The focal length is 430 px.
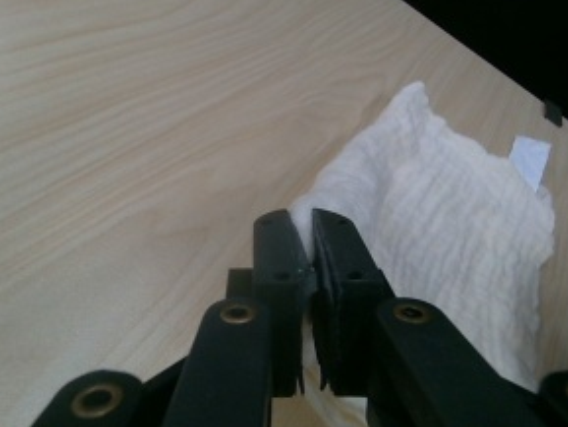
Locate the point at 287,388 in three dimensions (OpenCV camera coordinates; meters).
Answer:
(0.001, 0.032, 0.079)

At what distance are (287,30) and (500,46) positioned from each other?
1.009 ft

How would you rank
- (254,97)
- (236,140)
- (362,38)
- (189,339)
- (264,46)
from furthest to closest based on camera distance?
1. (362,38)
2. (264,46)
3. (254,97)
4. (236,140)
5. (189,339)

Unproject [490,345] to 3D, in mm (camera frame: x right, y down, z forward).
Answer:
(95, 61, 202)

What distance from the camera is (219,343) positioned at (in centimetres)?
6.3

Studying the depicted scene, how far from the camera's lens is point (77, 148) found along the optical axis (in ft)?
0.613

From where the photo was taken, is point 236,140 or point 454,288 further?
point 236,140

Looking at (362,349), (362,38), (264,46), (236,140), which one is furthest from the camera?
(362,38)

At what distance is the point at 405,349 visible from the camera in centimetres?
6.2

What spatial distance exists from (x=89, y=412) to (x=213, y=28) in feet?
0.940

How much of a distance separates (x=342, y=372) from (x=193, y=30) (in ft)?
0.865

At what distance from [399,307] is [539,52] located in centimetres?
54.5

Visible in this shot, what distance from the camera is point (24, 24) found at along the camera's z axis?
0.219m

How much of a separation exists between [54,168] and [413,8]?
455 millimetres

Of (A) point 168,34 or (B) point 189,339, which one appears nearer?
(B) point 189,339

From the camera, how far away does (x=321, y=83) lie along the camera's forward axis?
30.9cm

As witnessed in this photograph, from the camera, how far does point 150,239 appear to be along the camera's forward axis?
0.576 ft

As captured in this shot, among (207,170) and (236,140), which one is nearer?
(207,170)

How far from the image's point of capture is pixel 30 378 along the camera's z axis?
5.05 inches

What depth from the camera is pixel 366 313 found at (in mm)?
76

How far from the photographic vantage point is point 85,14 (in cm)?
24.5

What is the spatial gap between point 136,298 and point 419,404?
0.128 meters

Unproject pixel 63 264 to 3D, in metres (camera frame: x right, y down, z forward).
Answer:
(-0.082, 0.019, 0.154)
